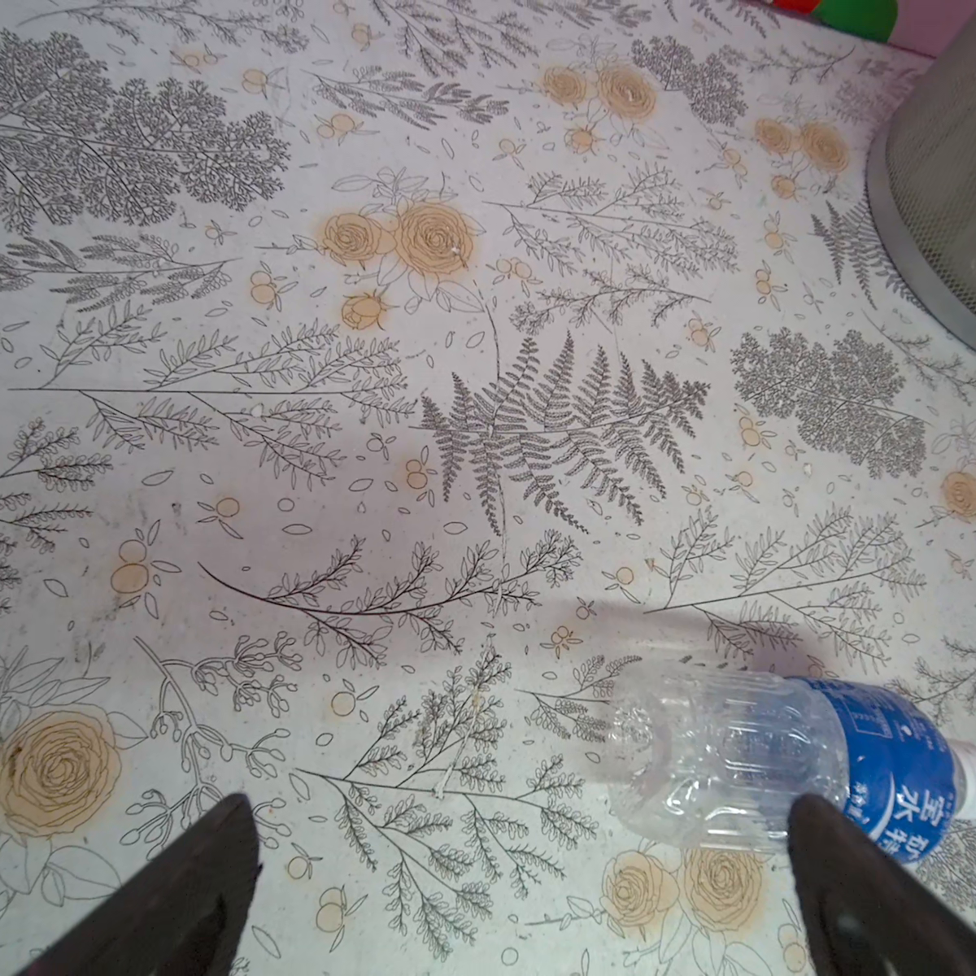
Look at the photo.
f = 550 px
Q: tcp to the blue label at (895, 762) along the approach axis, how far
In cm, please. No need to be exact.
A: 7cm in the pointing direction.
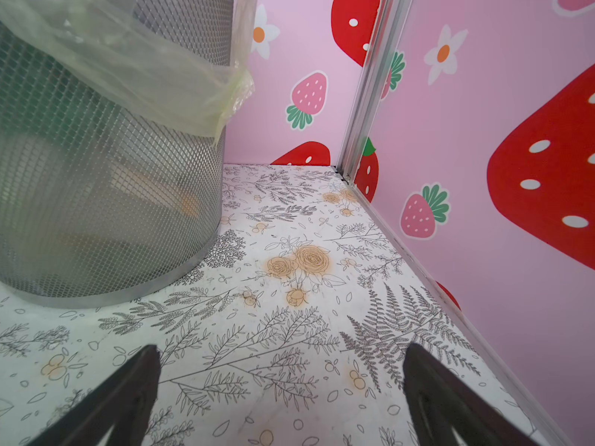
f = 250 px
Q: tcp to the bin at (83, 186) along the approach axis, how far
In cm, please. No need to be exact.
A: 8cm in the pointing direction.
